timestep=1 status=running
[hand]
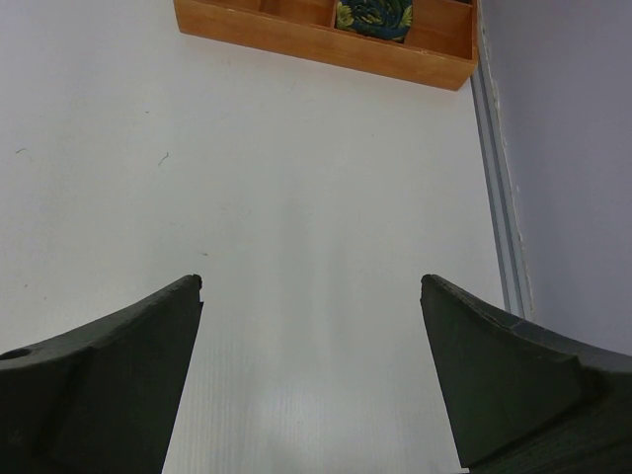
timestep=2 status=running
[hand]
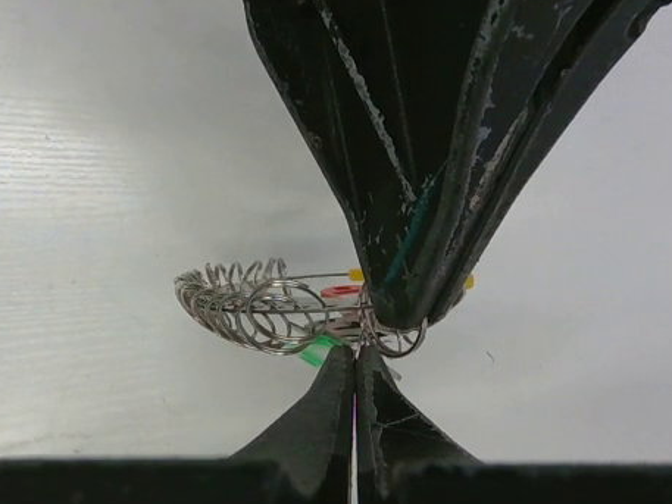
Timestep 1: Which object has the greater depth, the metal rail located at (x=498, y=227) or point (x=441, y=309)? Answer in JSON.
{"answer": "metal rail located at (x=498, y=227)"}
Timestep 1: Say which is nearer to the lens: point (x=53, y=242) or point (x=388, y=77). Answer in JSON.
{"answer": "point (x=53, y=242)"}
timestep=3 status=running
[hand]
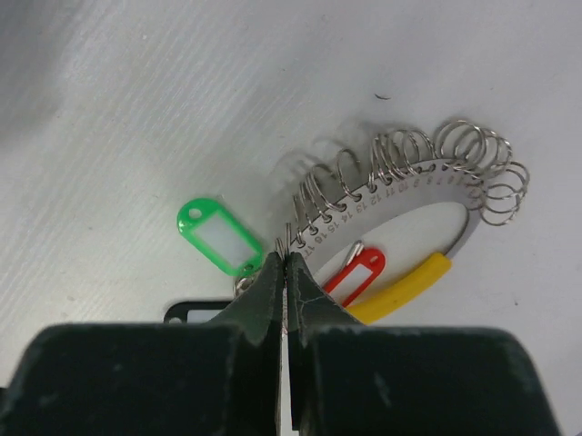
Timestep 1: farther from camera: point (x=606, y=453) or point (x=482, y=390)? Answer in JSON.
{"answer": "point (x=482, y=390)"}
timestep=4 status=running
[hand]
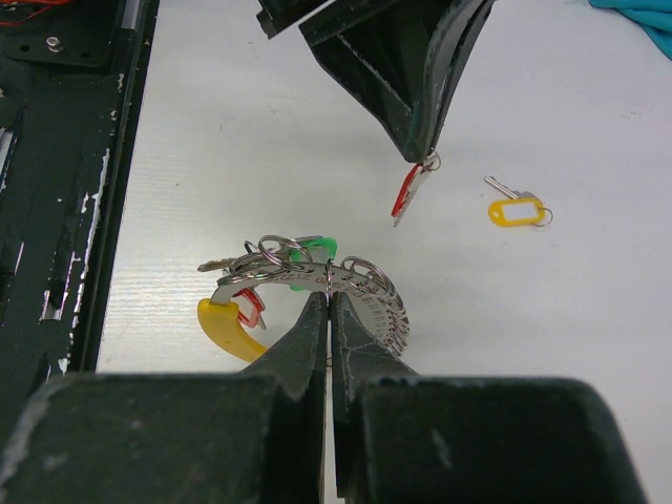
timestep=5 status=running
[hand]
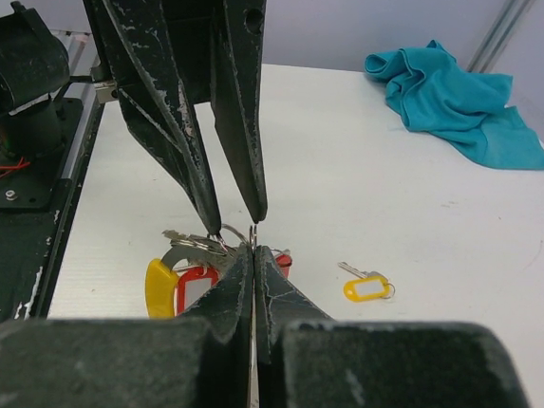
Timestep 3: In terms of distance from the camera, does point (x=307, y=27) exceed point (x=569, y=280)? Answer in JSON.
{"answer": false}
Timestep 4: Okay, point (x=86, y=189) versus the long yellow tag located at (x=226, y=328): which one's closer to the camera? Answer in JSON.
{"answer": "long yellow tag located at (x=226, y=328)"}
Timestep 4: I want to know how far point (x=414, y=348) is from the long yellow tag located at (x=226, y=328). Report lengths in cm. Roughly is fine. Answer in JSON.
{"answer_cm": 14}
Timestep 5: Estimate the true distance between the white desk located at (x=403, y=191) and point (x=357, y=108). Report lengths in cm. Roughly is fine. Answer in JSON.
{"answer_cm": 18}
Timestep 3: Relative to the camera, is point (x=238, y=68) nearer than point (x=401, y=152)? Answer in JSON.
{"answer": true}
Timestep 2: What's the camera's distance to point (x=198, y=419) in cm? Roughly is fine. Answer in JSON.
{"answer_cm": 29}
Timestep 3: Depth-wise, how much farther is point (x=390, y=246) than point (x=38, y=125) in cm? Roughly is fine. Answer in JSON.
{"answer_cm": 7}
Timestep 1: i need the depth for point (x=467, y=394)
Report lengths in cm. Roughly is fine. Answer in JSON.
{"answer_cm": 11}
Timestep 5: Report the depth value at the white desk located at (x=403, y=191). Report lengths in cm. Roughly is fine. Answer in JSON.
{"answer_cm": 49}
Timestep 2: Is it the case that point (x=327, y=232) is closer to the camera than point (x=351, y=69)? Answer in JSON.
{"answer": false}
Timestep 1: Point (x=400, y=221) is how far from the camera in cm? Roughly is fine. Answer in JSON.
{"answer_cm": 42}
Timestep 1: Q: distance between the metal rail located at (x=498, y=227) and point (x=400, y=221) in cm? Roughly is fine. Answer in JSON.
{"answer_cm": 13}
